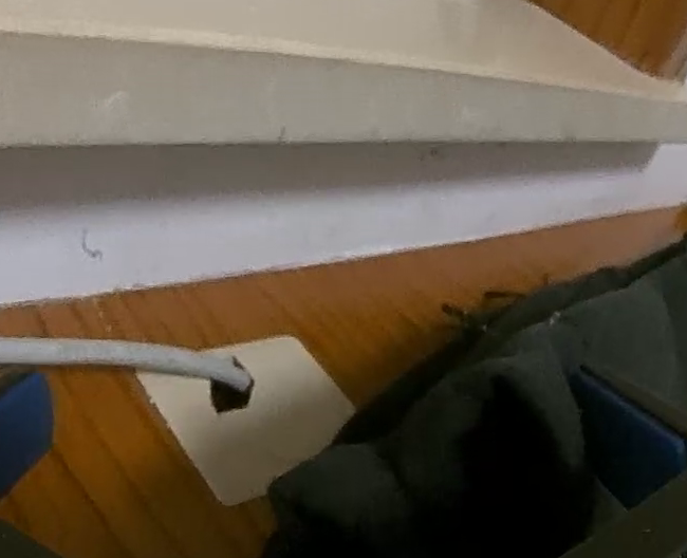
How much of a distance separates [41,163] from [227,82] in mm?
65

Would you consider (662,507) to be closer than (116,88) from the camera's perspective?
Yes

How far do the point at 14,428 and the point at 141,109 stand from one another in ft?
0.246

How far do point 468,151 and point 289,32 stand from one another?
180 millimetres

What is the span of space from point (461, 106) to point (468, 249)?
0.550 ft

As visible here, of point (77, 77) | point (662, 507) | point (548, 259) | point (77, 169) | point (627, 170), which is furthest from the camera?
point (627, 170)

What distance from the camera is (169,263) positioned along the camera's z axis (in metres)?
0.269

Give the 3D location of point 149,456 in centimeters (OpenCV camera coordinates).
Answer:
(-5.3, 5.0, 21.4)

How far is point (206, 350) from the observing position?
0.851ft

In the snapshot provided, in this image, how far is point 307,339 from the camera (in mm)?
288

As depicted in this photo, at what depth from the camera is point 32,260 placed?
0.224 m

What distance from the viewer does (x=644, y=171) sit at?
545 millimetres

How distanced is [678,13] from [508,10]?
0.101 meters

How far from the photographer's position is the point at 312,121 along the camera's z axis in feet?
0.660

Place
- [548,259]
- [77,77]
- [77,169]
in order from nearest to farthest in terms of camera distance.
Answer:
[77,77]
[77,169]
[548,259]

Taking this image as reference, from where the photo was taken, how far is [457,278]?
1.228 ft

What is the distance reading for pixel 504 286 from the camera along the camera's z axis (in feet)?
1.276

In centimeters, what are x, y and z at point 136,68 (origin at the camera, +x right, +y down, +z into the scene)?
(-4.2, -4.2, 15.3)

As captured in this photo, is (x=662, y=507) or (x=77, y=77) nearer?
(x=662, y=507)

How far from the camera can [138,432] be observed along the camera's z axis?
0.219 meters

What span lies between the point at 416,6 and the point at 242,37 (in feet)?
0.423

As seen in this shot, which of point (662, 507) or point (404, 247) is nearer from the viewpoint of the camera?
point (662, 507)

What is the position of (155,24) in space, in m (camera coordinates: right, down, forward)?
(-0.039, -0.053, 0.157)
